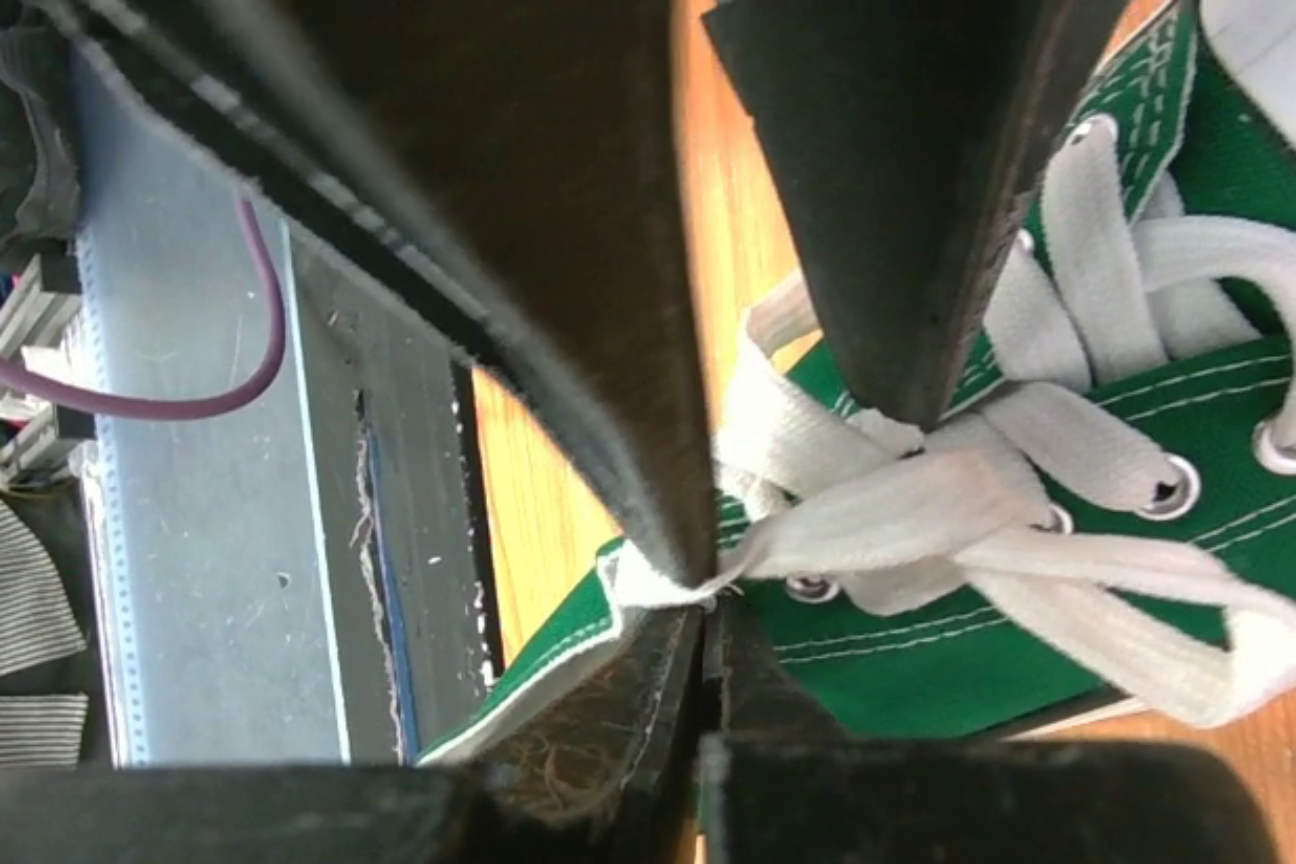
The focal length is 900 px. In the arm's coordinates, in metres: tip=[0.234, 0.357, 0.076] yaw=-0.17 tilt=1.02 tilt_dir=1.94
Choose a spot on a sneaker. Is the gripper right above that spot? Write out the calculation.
Sneaker: pixel (1286, 435)
Where the gripper would land: (908, 567)
Error right in the picture ≈ 0.080 m
Error up in the picture ≈ 0.028 m
Picture right, in the arm's axes = (cos(yaw), sin(yaw)) = (cos(-0.17), sin(-0.17)) = (0.986, -0.169)
Picture up, in the arm's axes = (-sin(yaw), cos(yaw)) = (0.169, 0.986)
Move = error right * picture right + error up * picture up = 0.080 * (0.986, -0.169) + 0.028 * (0.169, 0.986) = (0.084, 0.014) m
Goal = tip + move = (0.234, 0.357) + (0.084, 0.014) = (0.318, 0.371) m
Length of the move = sqrt(0.084^2 + 0.014^2) = 0.085 m
Lined up (within 0.02 m)? 0.085 >= 0.02, so no
